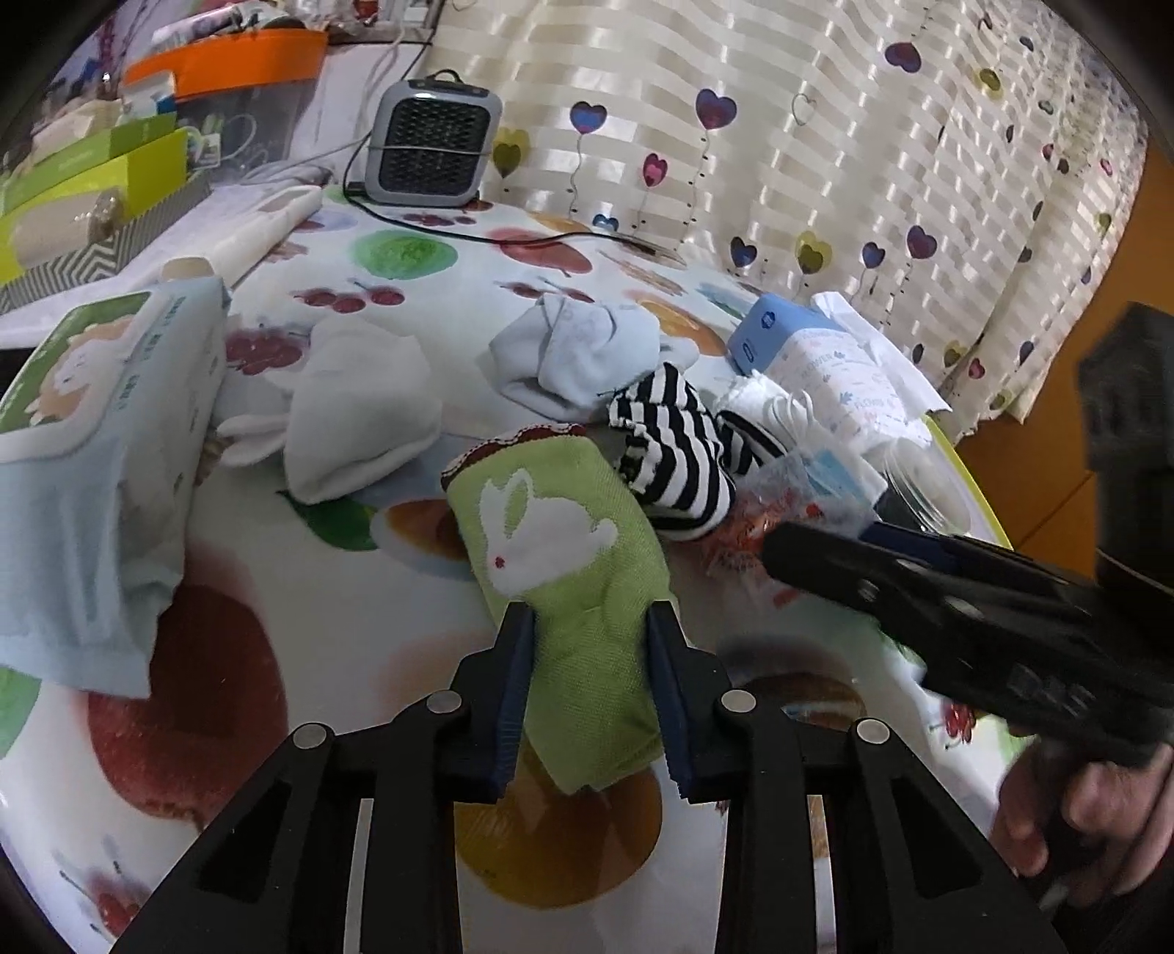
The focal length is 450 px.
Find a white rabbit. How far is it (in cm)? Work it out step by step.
Location: (556, 538)
Edge pixels: (517, 470), (562, 576)
Size in pixels = sqrt((562 - 517)^2 + (576 - 470)^2) = 115 px
Physical size: about 3.5 cm
Distance from the camera = focal length * physical size / size in pixels = 450 * 3.5 / 115 = 13.7 cm
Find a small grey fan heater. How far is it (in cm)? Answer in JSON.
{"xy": [434, 130], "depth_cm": 29.2}
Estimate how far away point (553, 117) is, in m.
0.41
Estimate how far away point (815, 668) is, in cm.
16.9
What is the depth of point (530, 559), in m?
0.13
